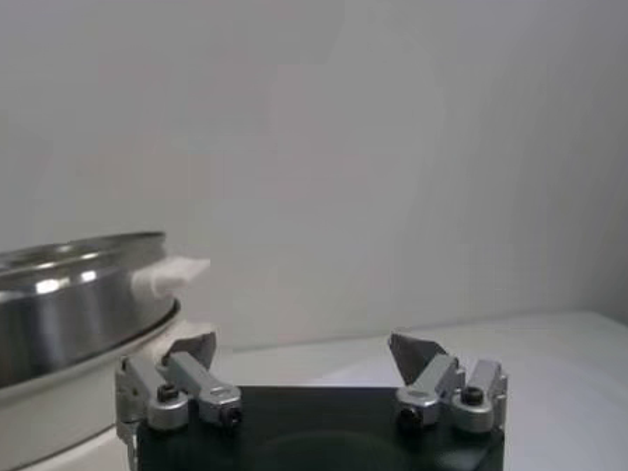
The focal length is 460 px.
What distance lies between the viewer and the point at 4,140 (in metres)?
0.686

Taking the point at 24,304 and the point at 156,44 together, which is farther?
the point at 156,44

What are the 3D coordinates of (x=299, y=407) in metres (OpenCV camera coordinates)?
(-0.005, 0.058, 0.155)

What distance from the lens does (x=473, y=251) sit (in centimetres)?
71.6

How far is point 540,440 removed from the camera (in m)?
0.410

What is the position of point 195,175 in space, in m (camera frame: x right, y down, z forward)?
(-0.183, -0.092, 0.696)

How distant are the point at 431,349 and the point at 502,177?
571mm

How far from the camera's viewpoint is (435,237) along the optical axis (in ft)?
2.336

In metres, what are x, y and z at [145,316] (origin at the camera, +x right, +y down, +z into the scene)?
(-0.138, 0.065, 0.364)

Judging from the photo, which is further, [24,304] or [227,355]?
[227,355]

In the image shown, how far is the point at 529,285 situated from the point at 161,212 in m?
0.579

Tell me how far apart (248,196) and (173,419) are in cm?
57.6

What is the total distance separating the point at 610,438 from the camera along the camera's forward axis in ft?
1.318

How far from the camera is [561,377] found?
516mm

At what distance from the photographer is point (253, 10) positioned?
66.9 cm

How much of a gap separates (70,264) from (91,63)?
487 millimetres

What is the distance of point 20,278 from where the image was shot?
0.286 metres

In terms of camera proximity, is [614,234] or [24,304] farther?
[614,234]

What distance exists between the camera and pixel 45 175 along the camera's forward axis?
2.273 ft

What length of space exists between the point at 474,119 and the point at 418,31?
0.152m

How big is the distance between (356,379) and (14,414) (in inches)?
13.38
